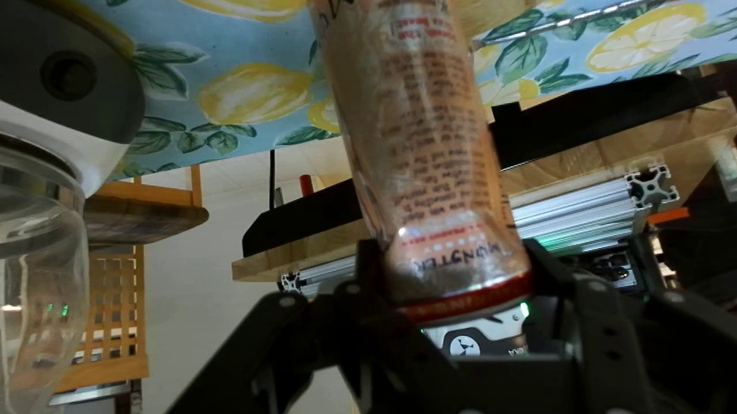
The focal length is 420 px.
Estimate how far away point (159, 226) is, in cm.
150.2
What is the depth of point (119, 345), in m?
1.686
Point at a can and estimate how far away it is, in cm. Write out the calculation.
Pixel: (392, 45)
Opposite edges: (351, 170), (489, 131)
Size in pixels = √((489 − 351)² + (170 − 131)²) = 143 px
Actual size ≈ 5.1 cm
Depth = focal length × actual size ÷ size in pixels = 420 × 5.1 ÷ 143 = 15.0 cm
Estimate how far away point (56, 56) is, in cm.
19.3
